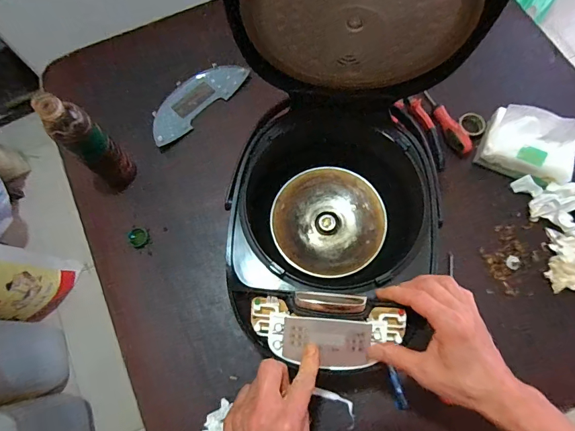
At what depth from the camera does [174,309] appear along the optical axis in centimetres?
59.4

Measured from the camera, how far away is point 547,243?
612 mm

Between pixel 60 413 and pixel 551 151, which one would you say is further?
pixel 60 413

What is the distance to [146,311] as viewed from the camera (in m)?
0.593

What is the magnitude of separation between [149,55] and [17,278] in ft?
2.771

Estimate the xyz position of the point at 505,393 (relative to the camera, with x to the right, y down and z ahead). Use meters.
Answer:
(0.200, 0.164, 0.339)

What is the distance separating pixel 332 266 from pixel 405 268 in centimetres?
14.0

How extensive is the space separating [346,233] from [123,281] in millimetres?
366

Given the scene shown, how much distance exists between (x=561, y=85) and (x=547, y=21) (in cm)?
119.9

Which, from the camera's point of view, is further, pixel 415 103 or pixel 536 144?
pixel 415 103

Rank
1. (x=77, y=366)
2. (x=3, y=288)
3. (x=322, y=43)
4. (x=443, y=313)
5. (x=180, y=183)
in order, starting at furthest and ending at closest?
1. (x=77, y=366)
2. (x=3, y=288)
3. (x=180, y=183)
4. (x=322, y=43)
5. (x=443, y=313)

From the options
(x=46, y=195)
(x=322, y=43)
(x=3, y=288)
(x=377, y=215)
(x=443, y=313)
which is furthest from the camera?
(x=46, y=195)

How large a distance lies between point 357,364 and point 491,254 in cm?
34.3

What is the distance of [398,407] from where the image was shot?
550mm

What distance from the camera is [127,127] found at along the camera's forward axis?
0.700m

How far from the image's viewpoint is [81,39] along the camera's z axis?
1.159 m

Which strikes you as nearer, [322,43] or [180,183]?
[322,43]

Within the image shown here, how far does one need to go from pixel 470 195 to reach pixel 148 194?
561mm

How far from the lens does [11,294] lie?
1116 mm

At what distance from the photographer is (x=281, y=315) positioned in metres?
0.411

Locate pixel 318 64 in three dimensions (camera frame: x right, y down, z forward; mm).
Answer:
(38, -184, 457)

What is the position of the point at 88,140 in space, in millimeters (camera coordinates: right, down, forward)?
(-282, -106, 533)

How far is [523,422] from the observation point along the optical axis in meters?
0.327
